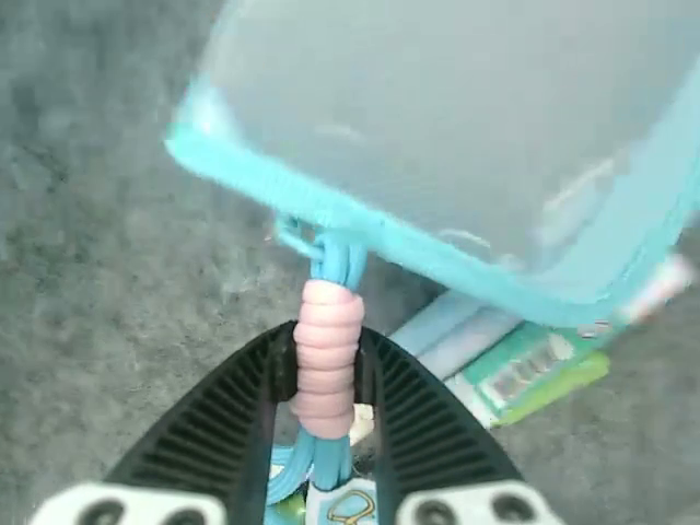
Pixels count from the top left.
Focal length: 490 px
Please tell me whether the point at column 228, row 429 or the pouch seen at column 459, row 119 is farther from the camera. the pouch seen at column 459, row 119
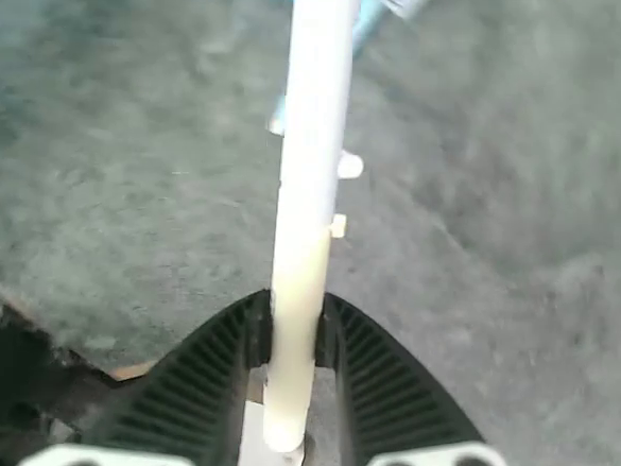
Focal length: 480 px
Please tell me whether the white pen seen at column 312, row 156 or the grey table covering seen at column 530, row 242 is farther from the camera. the grey table covering
